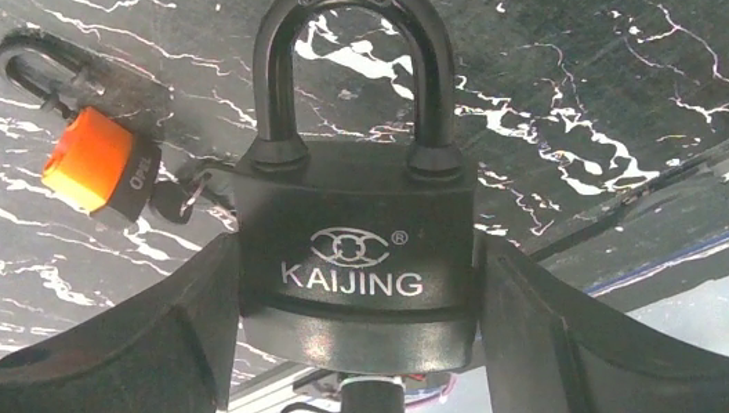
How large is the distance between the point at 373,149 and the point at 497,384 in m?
0.06

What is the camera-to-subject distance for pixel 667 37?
0.796 feet

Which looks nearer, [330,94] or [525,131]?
[330,94]

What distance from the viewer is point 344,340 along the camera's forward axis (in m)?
0.14

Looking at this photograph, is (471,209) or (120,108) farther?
(120,108)

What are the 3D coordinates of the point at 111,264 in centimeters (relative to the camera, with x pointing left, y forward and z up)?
(17.2, 41.2, -3.9)

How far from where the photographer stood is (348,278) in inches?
5.20

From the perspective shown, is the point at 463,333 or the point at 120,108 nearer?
the point at 463,333

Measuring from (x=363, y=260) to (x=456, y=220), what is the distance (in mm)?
22

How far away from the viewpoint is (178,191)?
0.31m

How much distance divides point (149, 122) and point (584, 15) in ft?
0.66

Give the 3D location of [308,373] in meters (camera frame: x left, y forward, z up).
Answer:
(0.058, 0.636, -0.173)

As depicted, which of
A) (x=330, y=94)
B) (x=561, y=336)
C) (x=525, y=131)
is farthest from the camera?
(x=525, y=131)

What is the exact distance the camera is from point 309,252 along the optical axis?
0.13m

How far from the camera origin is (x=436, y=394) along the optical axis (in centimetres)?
68.1

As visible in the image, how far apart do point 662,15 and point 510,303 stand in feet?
0.59

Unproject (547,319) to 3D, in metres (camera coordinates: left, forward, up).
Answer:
(-0.027, 0.090, -0.017)

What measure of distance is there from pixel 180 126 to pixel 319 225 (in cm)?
18.5

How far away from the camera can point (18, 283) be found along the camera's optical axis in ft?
1.44

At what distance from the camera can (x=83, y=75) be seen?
0.826 feet

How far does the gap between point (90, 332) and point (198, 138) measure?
221 millimetres

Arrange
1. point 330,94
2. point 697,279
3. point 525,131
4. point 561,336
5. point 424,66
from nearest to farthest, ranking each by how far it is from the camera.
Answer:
point 561,336 → point 424,66 → point 330,94 → point 525,131 → point 697,279

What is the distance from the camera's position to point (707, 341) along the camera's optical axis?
54.7cm
